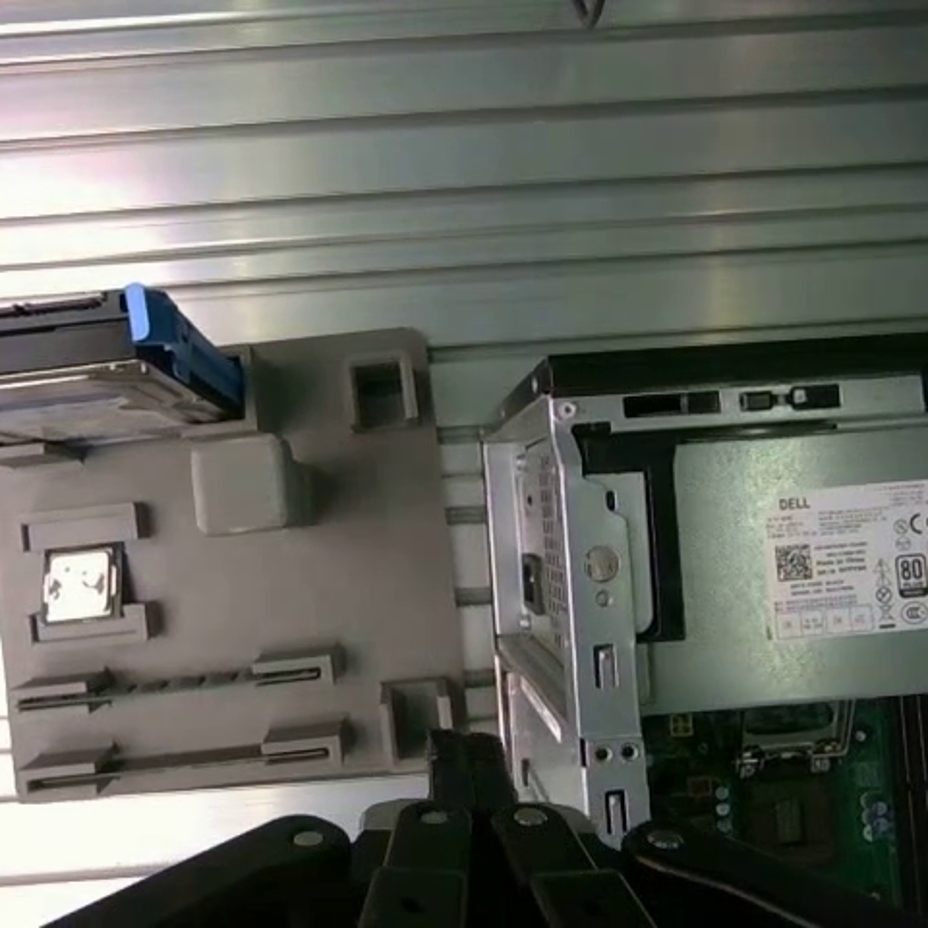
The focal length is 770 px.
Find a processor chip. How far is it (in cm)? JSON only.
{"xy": [82, 579], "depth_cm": 35.5}
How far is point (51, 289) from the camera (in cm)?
37.8
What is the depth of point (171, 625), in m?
0.36
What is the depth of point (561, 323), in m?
0.38
